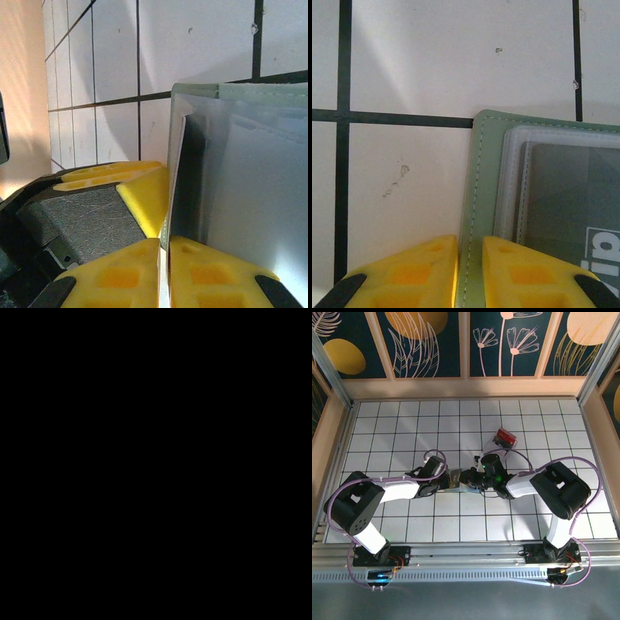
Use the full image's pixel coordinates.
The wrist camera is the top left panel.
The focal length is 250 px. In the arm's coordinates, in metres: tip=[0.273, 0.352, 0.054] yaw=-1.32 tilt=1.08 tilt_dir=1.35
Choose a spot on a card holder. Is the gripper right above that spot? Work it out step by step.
Card holder: at (287, 193)
Where the gripper would land: (231, 232)
Gap right in the picture ≈ 0.026 m
Gap up in the picture ≈ 0.021 m
Picture right, in the arm's axes = (cos(yaw), sin(yaw)) = (cos(-1.32), sin(-1.32)) = (0.248, -0.969)
Picture up, in the arm's axes = (-sin(yaw), cos(yaw)) = (0.969, 0.248)
Move = gap right × picture right + gap up × picture up = 0.026 × (0.248, -0.969) + 0.021 × (0.969, 0.248) = (0.027, -0.020) m
Target = tip + move = (0.273, 0.352) + (0.027, -0.020) = (0.300, 0.332) m
Distance to move = √(0.027² + (-0.020)²) = 0.034 m
Lined up (within 0.02 m)? 0.034 ≥ 0.02, so no
